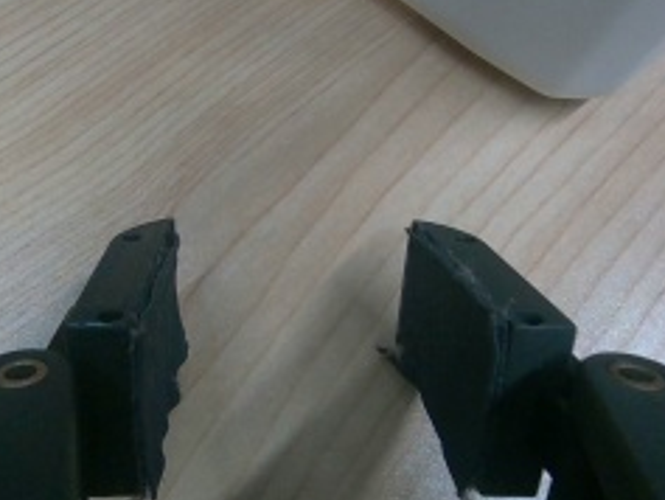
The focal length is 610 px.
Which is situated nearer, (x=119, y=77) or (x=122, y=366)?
(x=122, y=366)

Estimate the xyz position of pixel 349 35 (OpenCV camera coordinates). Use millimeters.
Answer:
(3, -49, 140)

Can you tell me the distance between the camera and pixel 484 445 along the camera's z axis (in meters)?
0.08

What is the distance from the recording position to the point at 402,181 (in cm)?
12.6

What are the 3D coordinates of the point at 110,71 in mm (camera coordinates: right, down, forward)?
(-48, -39, 127)

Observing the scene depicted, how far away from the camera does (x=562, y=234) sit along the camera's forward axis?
0.415 feet

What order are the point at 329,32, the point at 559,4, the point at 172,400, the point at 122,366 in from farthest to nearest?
the point at 329,32 → the point at 559,4 → the point at 172,400 → the point at 122,366

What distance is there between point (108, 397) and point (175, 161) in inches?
2.48

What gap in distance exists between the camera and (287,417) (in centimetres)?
10.4

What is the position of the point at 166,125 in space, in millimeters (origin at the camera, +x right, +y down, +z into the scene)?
(-35, -26, 124)

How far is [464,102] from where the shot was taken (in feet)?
0.45

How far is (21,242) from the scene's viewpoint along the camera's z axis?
109 mm

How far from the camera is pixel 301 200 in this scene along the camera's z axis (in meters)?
0.12

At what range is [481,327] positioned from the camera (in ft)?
0.24

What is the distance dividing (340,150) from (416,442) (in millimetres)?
58

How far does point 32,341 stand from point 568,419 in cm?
8.5

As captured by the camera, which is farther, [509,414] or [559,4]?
[559,4]

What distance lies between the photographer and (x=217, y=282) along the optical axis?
0.11 m

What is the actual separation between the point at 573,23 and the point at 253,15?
6.6cm

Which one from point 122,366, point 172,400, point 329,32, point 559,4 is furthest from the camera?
point 329,32

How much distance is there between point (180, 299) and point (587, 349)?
74mm

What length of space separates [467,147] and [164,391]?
83 mm
